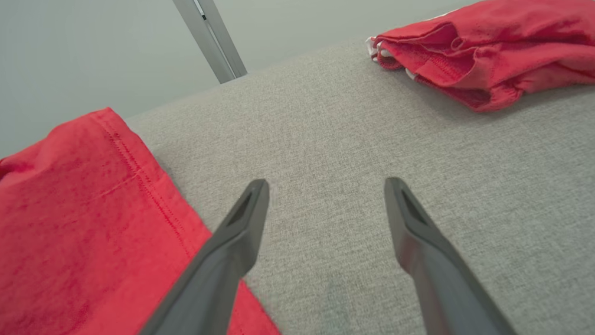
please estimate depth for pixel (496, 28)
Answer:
16.3 centimeters
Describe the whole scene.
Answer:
A gripper with two grey fingers is held over a grey, fabric-like surface. Red cloth lies on both sides, with a smoother piece at the left and a crumpled one at the upper right. Behind the surface is a pale, plain background with a grey strip running up it.
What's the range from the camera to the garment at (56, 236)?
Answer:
18.0 centimeters
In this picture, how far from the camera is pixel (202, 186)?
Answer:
22.4 centimeters
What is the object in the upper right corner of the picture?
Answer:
It is a crumpled piece of red fabric, possibly a garment.
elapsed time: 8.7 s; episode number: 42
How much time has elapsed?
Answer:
The elapsed time is 8.7 s.
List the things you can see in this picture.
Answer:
Two red cloth items, a grey fabric surface, gripper fingers, a pale background panel with a grey strip
